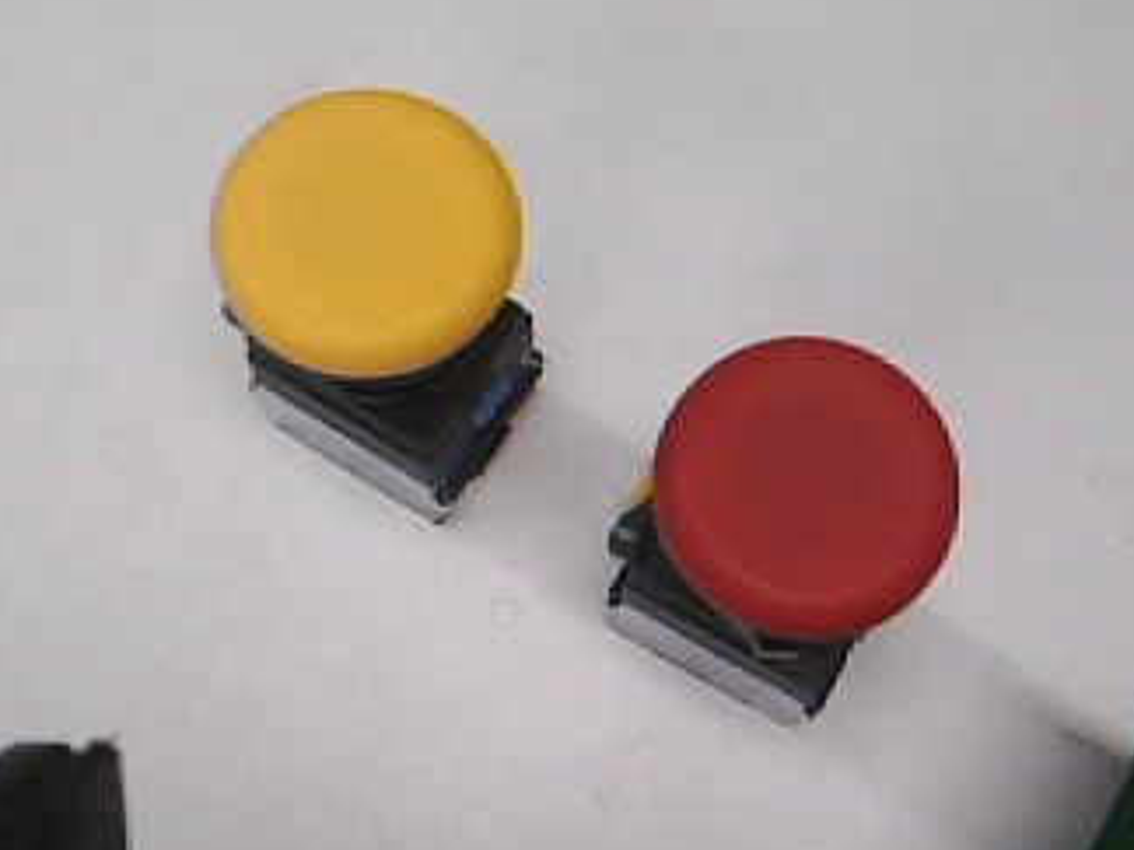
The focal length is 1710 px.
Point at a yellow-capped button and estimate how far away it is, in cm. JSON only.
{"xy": [369, 208], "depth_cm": 21.7}
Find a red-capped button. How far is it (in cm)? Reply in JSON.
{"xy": [803, 463], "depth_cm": 21.3}
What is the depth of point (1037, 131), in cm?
31.4
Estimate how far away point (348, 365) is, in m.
0.21
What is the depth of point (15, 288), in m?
0.28
